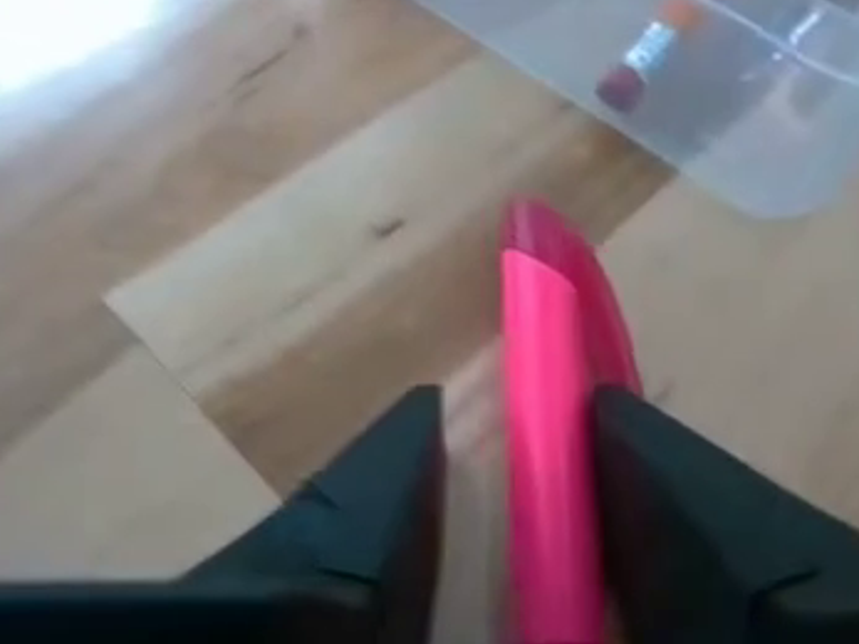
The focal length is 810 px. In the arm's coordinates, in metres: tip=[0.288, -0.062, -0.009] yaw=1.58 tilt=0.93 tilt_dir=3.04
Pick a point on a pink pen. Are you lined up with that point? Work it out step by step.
Pink pen: at (570, 348)
Spot straight below the gripper: (525, 428)
Error right in the picture ≈ 0.003 m
Error up in the picture ≈ 0.006 m
Picture right, in the arm's axes = (cos(yaw), sin(yaw)) = (cos(1.58), sin(1.58)) = (-0.009, 1.000)
Picture up, in the arm's axes = (-sin(yaw), cos(yaw)) = (-1.000, -0.009)
Move = error right × picture right + error up × picture up = 0.003 × (-0.009, 1.000) + 0.006 × (-1.000, -0.009) = (-0.006, 0.003) m
Goal = tip + move = (0.288, -0.062) + (-0.006, 0.003) = (0.282, -0.059) m
Length of the move = √((-0.006)² + 0.003²) = 0.007 m
Lined up (within 0.02 m)? 0.007 < 0.02, so yes
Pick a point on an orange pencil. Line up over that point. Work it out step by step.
Orange pencil: at (625, 87)
Spot straight below the gripper: (525, 428)
Error right in the picture ≈ 0.020 m
Error up in the picture ≈ 0.064 m
Picture right, in the arm's axes = (cos(yaw), sin(yaw)) = (cos(1.58), sin(1.58)) = (-0.009, 1.000)
Picture up, in the arm's axes = (-sin(yaw), cos(yaw)) = (-1.000, -0.009)
Move = error right × picture right + error up × picture up = 0.020 × (-0.009, 1.000) + 0.064 × (-1.000, -0.009) = (-0.064, 0.019) m
Goal = tip + move = (0.288, -0.062) + (-0.064, 0.019) = (0.224, -0.043) m
Length of the move = √((-0.064)² + 0.019²) = 0.067 m
Already lined up (within 0.02 m)? 0.067 ≥ 0.02, so no
